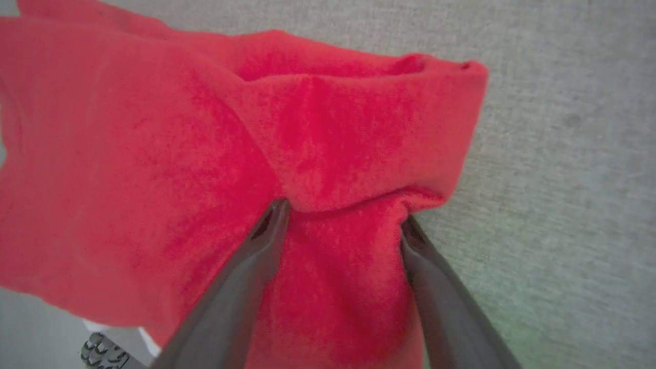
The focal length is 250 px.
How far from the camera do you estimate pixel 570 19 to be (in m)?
0.075

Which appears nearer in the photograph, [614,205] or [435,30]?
[614,205]

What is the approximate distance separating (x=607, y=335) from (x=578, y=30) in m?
0.093

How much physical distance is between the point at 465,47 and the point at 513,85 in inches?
0.83

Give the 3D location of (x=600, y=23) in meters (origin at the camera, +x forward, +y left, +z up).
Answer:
(0.073, -0.083, 0.049)

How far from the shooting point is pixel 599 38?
0.239 ft

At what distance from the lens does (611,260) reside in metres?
0.071

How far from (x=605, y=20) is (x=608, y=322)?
0.298ft

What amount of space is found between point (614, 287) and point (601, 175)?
3.3 cm

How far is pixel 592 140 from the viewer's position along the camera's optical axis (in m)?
0.075

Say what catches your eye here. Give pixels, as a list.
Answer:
- garment [154,154]

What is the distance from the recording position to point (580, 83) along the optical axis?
0.076 metres

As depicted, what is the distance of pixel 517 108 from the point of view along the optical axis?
8.4cm

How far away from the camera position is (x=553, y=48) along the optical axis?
7.8 centimetres

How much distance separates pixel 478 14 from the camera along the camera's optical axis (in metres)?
0.087

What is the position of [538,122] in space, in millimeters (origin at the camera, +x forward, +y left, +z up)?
(81, -68, 20)
